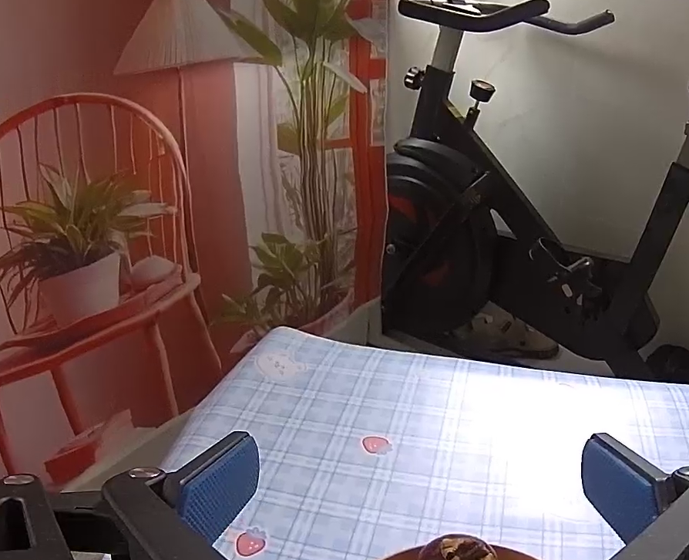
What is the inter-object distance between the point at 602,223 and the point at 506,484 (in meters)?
1.080

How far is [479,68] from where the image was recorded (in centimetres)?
143.9

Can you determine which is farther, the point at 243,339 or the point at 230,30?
the point at 243,339

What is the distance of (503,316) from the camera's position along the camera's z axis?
4.819 feet

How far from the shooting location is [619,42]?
3.815 feet

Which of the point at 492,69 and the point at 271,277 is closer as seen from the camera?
the point at 271,277

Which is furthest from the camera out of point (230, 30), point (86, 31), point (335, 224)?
point (335, 224)

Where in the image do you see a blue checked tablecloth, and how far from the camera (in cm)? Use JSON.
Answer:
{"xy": [468, 423], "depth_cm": 55.4}

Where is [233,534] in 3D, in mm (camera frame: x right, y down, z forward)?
(-97, 209, 438)

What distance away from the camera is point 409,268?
4.683ft

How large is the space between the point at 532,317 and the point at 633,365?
267 mm

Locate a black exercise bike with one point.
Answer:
[553, 230]

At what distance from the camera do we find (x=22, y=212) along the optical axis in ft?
2.328

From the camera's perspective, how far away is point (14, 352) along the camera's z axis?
2.459 ft

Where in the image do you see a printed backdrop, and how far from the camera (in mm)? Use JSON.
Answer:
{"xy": [68, 168], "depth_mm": 748}

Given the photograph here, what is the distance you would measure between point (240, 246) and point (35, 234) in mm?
399

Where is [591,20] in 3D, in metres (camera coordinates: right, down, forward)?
(0.535, -0.592, 1.109)

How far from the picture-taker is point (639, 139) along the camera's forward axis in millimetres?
1227

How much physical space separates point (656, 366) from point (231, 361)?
1012mm

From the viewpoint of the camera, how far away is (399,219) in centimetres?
140.3
